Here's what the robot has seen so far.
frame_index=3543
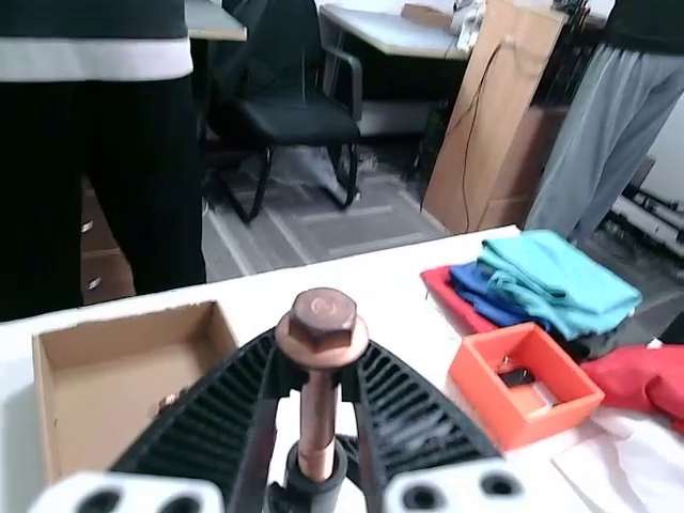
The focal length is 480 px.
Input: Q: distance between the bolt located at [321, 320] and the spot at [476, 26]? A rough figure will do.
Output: The bolt located at [321, 320] and the spot at [476, 26] sit about 200 cm from each other.
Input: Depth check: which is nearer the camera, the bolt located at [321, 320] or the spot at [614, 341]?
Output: Of the two, the bolt located at [321, 320] and the spot at [614, 341], the one nearest the camera is the bolt located at [321, 320].
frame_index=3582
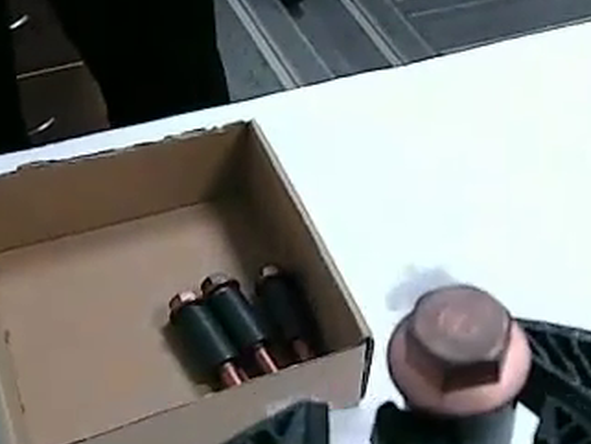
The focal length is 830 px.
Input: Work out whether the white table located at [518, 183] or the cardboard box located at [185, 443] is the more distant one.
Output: For the white table located at [518, 183] versus the cardboard box located at [185, 443], the deeper object is the white table.
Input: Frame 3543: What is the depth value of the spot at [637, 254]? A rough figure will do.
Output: The depth of the spot at [637, 254] is 225 cm.
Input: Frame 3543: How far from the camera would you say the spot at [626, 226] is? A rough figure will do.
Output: From the lens, the spot at [626, 226] is about 226 cm away.
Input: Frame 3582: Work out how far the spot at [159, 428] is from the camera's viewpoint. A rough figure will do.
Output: The spot at [159, 428] appears at a camera distance of 34 cm.
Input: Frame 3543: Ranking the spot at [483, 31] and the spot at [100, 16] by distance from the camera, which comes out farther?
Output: Between the spot at [483, 31] and the spot at [100, 16], the one lying at greater depth is the spot at [483, 31].
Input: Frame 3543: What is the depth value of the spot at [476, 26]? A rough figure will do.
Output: The spot at [476, 26] is at a depth of 184 cm.
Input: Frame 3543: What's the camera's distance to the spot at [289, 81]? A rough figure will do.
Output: The spot at [289, 81] sits 182 cm from the camera.
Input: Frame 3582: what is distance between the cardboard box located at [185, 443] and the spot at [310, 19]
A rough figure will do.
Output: The direct distance between the cardboard box located at [185, 443] and the spot at [310, 19] works out to 144 cm.
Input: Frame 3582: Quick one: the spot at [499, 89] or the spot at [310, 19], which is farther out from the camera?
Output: Of the spot at [310, 19] and the spot at [499, 89], the one farther from the camera is the spot at [310, 19].
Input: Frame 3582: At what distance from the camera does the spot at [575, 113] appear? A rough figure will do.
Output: The z-distance from the camera to the spot at [575, 113] is 54 cm.
